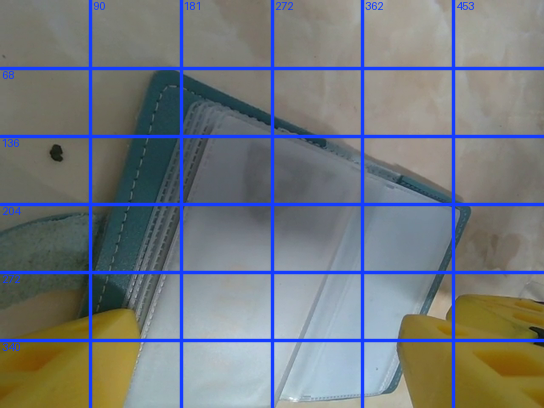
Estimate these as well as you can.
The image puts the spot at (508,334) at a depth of 12.8cm.
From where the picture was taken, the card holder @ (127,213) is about 8.9cm away.
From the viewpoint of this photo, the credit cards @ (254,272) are 10.9cm away.
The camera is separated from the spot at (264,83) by 10.1cm.
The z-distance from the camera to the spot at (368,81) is 12.0cm.
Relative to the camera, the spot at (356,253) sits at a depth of 13.0cm.
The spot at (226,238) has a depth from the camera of 10.1cm.
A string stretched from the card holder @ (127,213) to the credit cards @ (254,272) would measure 4.3cm.
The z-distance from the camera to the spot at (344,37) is 11.0cm.
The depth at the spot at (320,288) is 12.5cm.
